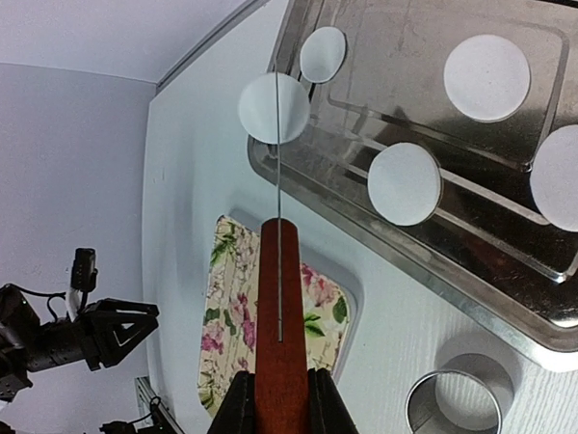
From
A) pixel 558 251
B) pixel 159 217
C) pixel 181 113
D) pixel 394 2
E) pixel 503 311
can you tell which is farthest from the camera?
pixel 159 217

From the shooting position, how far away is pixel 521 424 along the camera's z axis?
0.14m

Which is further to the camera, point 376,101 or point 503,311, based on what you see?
point 376,101

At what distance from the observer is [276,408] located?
7.1 cm

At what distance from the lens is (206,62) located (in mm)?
468

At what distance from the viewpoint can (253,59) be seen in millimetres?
363

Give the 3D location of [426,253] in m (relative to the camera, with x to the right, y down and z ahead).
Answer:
(0.087, 0.023, 0.199)

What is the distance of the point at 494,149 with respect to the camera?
0.537 feet

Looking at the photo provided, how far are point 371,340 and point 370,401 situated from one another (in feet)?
0.17

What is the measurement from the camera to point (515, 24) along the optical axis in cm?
14.4

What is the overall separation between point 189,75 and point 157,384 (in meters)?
0.67

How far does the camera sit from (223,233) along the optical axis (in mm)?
387

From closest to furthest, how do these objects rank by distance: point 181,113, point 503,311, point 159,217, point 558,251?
point 558,251
point 503,311
point 181,113
point 159,217

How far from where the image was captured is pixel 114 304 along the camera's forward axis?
0.40 m

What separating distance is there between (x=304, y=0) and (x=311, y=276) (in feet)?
0.88

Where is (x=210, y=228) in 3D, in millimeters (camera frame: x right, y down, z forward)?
(-105, 15, 435)

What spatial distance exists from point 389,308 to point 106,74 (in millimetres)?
781

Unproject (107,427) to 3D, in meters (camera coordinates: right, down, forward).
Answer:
(-0.368, 0.429, 0.512)

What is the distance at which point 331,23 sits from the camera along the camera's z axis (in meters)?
0.26

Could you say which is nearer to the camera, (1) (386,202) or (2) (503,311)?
(2) (503,311)

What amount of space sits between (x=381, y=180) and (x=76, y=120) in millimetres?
707

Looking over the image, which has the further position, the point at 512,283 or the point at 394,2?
the point at 394,2

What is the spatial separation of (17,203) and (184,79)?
45.4 centimetres
